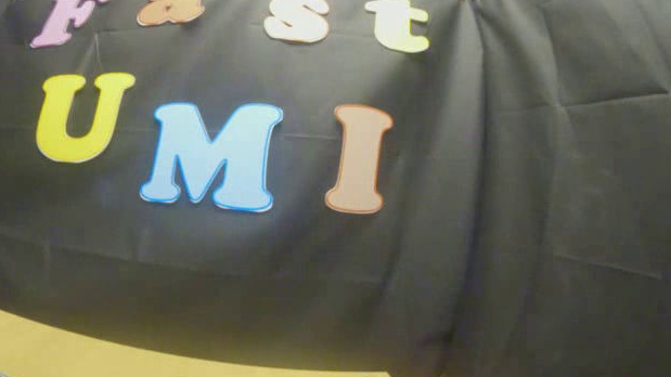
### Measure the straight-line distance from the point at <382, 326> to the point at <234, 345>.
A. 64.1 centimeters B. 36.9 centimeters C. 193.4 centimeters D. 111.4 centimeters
B

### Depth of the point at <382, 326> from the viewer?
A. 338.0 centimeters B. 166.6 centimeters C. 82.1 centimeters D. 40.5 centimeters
C

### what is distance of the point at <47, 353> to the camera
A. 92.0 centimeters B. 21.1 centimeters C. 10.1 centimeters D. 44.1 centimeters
D

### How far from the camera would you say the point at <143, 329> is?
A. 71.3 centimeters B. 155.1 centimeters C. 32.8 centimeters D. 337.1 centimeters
A

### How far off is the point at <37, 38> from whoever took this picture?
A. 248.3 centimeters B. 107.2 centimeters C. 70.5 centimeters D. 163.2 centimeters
C

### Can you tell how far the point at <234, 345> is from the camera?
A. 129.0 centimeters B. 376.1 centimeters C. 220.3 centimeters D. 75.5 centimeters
D

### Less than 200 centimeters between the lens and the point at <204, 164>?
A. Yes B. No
A

